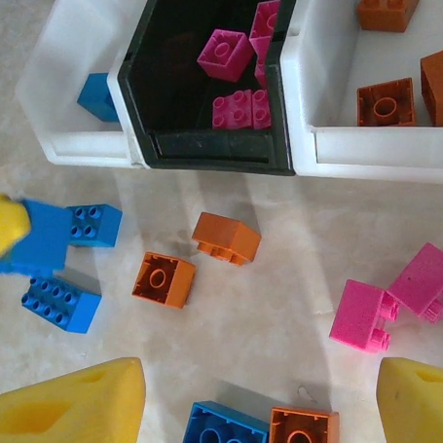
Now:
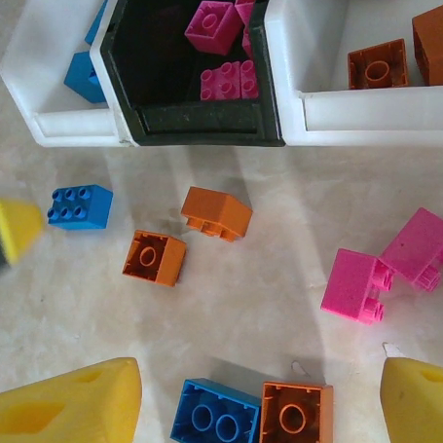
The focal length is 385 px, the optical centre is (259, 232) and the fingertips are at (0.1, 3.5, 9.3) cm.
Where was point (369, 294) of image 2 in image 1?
[376, 325]
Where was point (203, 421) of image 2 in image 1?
out of view
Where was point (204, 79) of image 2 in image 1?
[217, 106]
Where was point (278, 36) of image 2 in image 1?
[293, 74]
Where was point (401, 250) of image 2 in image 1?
[408, 283]
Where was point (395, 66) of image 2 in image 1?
[403, 102]
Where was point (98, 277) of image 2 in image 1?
[106, 296]
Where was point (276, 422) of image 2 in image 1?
out of view
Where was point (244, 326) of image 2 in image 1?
[252, 350]
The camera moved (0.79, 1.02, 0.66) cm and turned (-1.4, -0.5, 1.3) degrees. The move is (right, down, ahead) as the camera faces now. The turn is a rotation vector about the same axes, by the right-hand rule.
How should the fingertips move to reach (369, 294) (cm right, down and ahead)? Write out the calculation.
In image 1: (376, 325)
Lens distortion: small
Corrected for the turn = (376, 325) rotated by (1.4, 0.5, -1.3) degrees = (381, 313)
Disparity in y = 313 − 294 = 19 px
Pixels from centre = 313 − 232 = 81 px
Depth = (focal length × move down − pixels from centre × move ahead) / disparity = (385 × 1.02 − 81 × 0.66) / 19 = (392.7 − 53.46) / 19 = 339.24 / 19 = 17.9 cm
Right of the camera = (x − centre x) × depth / focal length = (369 − 259) × 17.9 / 385 = 5.1 cm
Down from the camera = (y − centre y) × depth / focal length = (294 − 232) × 17.9 / 385 = 2.9 cm
Offset = (right, down, depth) − fingertips = (5.1, 2.9, 17.9) − (0.1, 3.5, 9.3) = (5.0, -0.6, 8.6) cm
Between the fingers? no
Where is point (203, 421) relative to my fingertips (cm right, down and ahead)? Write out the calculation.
In image 1: out of view, so can't triangulate
Depth by eye ≈ 20.8 cm
Right of the camera = (x − centre x) × depth / focal length = (203 − 259) × 20.8 / 385 = -3.0 cm
Down from the camera = (y − centre y) × depth / focal length = (421 − 232) × 20.8 / 385 = 10.2 cm
Offset = (right, down, depth) − fingertips = (-3.0, 10.2, 20.8) − (0.1, 3.5, 9.3) = (-3.1, 6.7, 11.5) cm
Between the fingers? no
